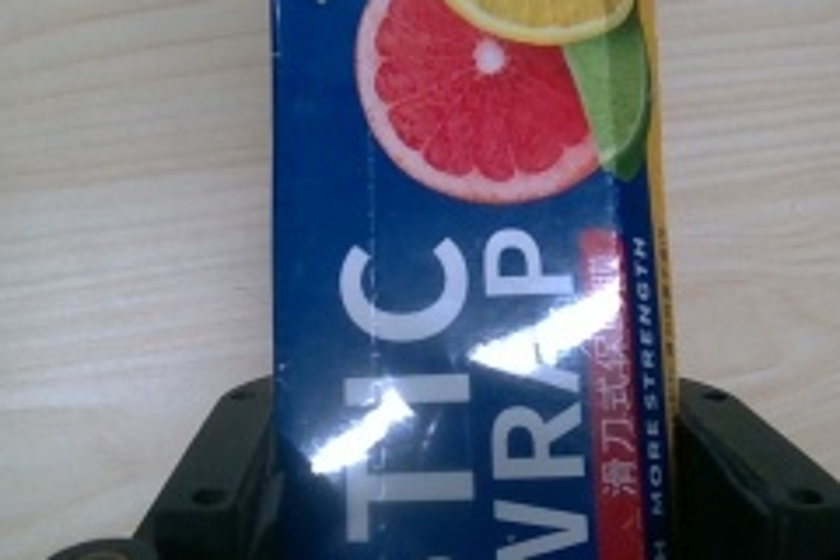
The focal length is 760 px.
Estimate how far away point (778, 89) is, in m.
0.246
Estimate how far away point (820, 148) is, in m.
0.247
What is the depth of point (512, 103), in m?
0.085
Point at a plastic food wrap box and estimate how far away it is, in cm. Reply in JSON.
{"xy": [467, 421], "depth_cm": 8.0}
